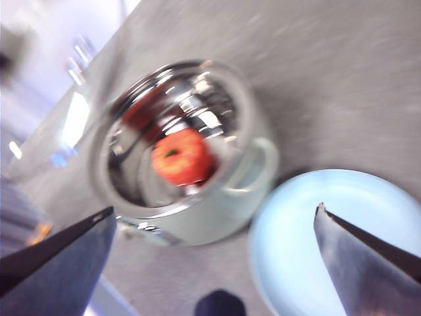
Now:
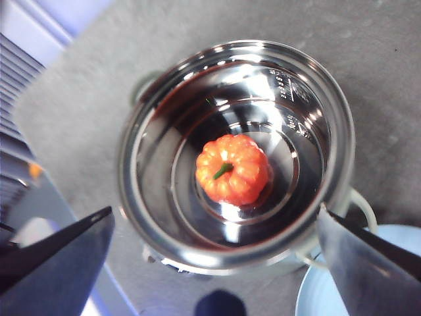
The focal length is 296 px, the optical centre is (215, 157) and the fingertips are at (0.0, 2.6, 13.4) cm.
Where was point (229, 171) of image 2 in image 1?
[177, 154]
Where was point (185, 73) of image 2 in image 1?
[138, 93]
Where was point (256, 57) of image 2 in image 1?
[185, 72]
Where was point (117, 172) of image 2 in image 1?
[91, 173]
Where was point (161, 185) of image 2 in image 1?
[133, 181]
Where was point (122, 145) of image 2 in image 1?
[96, 150]
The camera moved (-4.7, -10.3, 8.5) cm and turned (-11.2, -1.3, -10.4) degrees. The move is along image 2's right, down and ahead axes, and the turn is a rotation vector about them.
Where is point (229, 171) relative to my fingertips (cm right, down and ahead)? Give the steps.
Same point in image 1: (177, 154)
Lens distortion: small
Without the rotation = (177, 154) rotated by (11.2, 1.3, 10.4) degrees = (189, 89)
Parallax in y = 89 - 171 = -82 px
Pixels from centre = 89 - 157 = -68 px
Depth = (focal length × move down - pixels from centre × move ahead) / parallax = (296 × (-10.3) - (-68) × 8.5) / (-82) = (-3048.8 - (-578)) / (-82) = -2470.8 / (-82) = 30.1 cm
Right of the camera = (x - centre x) × depth / focal length = (229 - 215) × 30.1 / 296 = 1.4 cm
Down from the camera = (y - centre y) × depth / focal length = (171 - 157) × 30.1 / 296 = 1.4 cm
Offset = (right, down, depth) - fingertips = (1.4, 1.4, 30.1) - (0.0, 2.6, 13.4) = (1.4, -1.2, 16.7) cm
Between the fingers? no
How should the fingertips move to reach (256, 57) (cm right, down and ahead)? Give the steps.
Same point in image 1: (185, 72)
Lens distortion: small
Without the rotation = (185, 72) rotated by (11.2, 1.3, 10.4) degrees = (212, 1)
Parallax in y = 1 - 57 = -56 px
Pixels from centre = 1 - 157 = -156 px
Depth = (focal length × move down - pixels from centre × move ahead) / parallax = (296 × (-10.3) - (-156) × 8.5) / (-56) = (-3048.8 - (-1326)) / (-56) = -1722.8 / (-56) = 30.8 cm
Right of the camera = (x - centre x) × depth / focal length = (256 - 215) × 30.8 / 296 = 4.3 cm
Down from the camera = (y - centre y) × depth / focal length = (57 - 157) × 30.8 / 296 = -10.4 cm
Offset = (right, down, depth) - fingertips = (4.3, -10.4, 30.8) - (0.0, 2.6, 13.4) = (4.3, -13.0, 17.4) cm
Between the fingers? no
